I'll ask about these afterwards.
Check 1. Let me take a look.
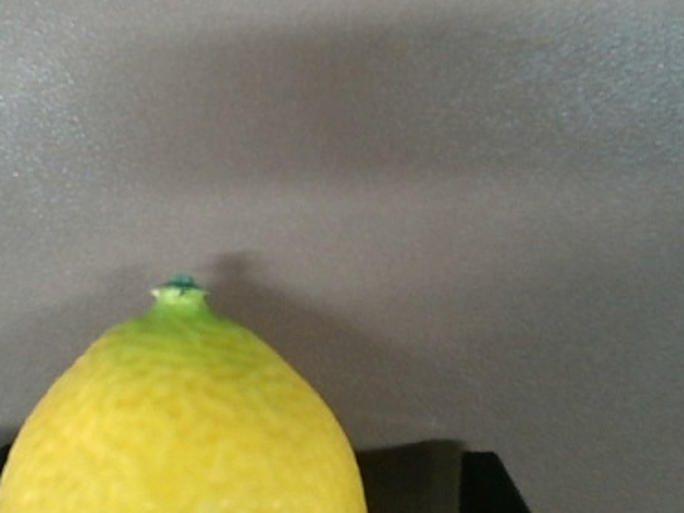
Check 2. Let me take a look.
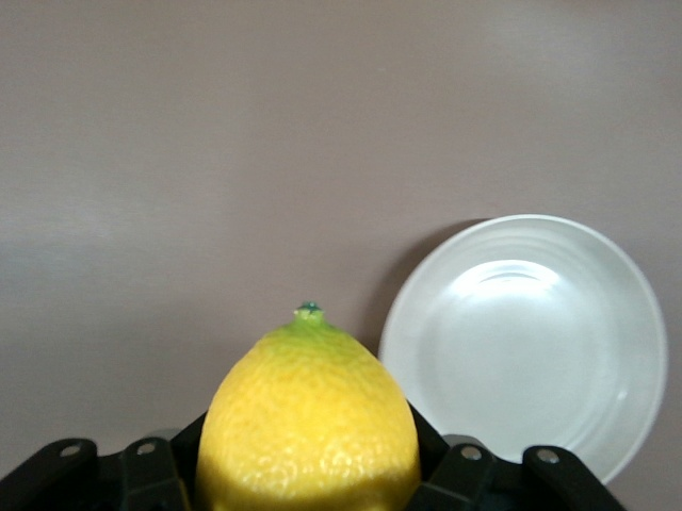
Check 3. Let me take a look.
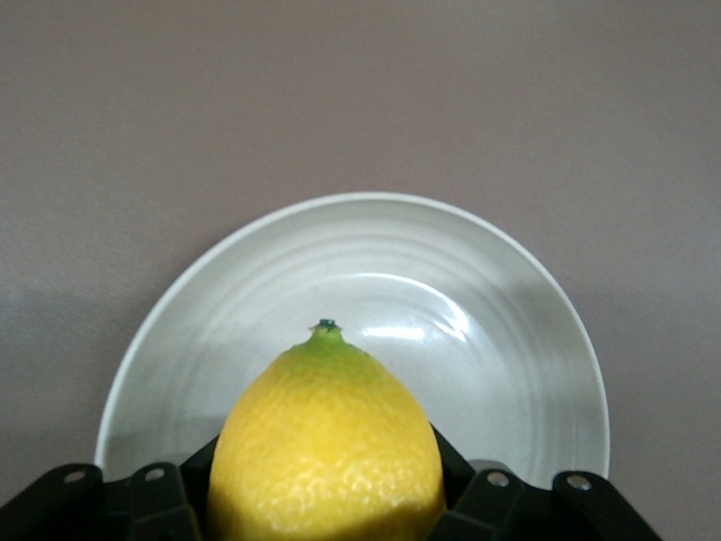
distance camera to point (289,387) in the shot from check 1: 11.4 centimetres.
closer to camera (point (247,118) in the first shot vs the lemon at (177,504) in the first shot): The lemon at (177,504) in the first shot.
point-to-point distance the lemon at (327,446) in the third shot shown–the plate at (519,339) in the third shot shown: 12.2 centimetres.
